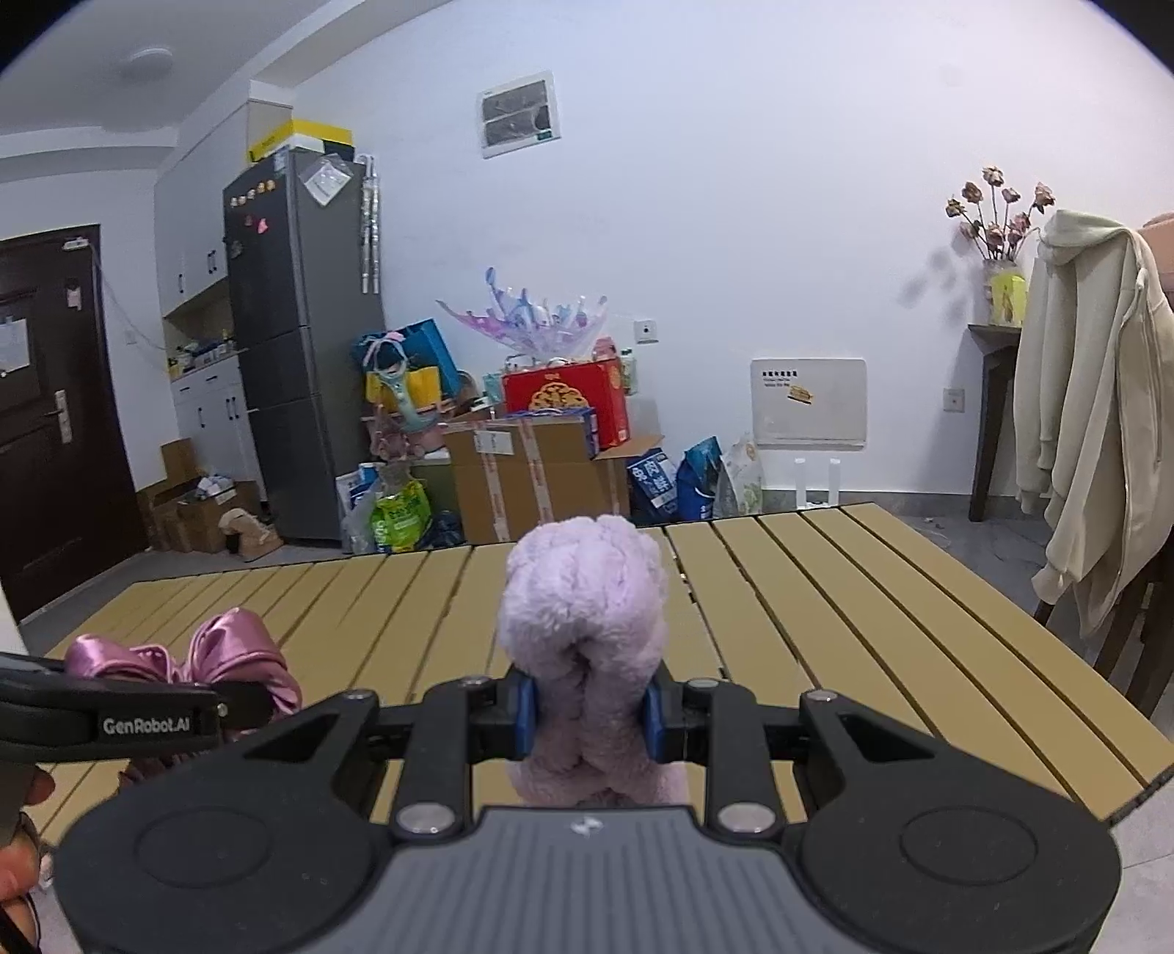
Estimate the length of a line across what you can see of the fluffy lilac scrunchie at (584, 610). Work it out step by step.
True size: about 3.0 cm
Edges: (519, 670), (663, 657)
Apparent size = sqrt((663 - 519)^2 + (670 - 657)^2) = 145 px
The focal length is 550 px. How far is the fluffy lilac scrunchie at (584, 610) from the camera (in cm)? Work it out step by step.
Distance = focal length * true size / apparent size = 550 * 3.0 / 145 = 11.4 cm
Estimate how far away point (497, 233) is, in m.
2.03
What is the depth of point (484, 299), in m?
2.16
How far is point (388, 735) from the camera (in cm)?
8.6
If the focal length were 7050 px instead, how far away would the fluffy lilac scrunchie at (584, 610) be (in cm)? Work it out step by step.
Distance = focal length * true size / apparent size = 7050 * 3.0 / 145 = 145.9 cm
